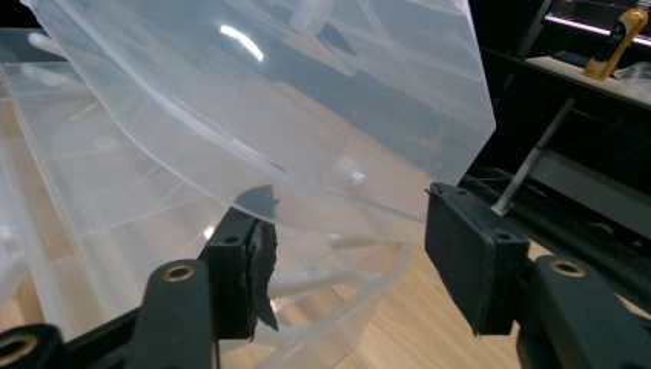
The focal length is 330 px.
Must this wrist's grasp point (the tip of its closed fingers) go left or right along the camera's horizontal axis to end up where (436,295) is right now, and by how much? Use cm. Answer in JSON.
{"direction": "right", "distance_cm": 9.8}

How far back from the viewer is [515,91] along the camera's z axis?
1.751 meters

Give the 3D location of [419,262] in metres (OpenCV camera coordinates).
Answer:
(0.100, 0.082, 0.351)

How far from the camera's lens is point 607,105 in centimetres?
85.6

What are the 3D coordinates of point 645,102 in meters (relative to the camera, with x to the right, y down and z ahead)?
(0.808, -0.207, 0.837)

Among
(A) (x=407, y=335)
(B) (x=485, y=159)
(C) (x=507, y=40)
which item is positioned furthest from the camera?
(B) (x=485, y=159)

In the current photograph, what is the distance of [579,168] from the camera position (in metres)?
1.385

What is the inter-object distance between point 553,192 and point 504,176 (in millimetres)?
255

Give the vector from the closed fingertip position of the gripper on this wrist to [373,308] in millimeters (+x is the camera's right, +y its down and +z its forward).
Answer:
(27, 84, 133)

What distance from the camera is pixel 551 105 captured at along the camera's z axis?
1666mm

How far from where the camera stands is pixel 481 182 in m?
1.867

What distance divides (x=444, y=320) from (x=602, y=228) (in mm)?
1881

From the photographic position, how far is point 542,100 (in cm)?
168.5

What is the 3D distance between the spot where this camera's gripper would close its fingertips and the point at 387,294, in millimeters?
223

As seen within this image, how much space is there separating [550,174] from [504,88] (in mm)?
524

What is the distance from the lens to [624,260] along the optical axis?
153.1cm

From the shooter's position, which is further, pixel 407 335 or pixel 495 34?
pixel 495 34

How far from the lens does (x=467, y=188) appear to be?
1804 millimetres

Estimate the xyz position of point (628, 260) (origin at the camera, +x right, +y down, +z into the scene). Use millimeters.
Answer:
(1409, 352, 1537)

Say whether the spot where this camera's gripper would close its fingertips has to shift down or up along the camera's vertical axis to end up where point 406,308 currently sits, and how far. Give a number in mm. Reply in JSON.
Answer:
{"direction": "down", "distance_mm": 105}

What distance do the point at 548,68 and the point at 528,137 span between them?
3.044 ft

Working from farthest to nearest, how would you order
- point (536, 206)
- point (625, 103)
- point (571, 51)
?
point (536, 206)
point (571, 51)
point (625, 103)

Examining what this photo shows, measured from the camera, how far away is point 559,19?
1300 millimetres

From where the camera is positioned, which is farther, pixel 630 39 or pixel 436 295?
pixel 630 39

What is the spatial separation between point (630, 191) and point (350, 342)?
158.6 centimetres

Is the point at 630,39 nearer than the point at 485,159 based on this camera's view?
Yes

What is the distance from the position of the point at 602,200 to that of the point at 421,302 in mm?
1476
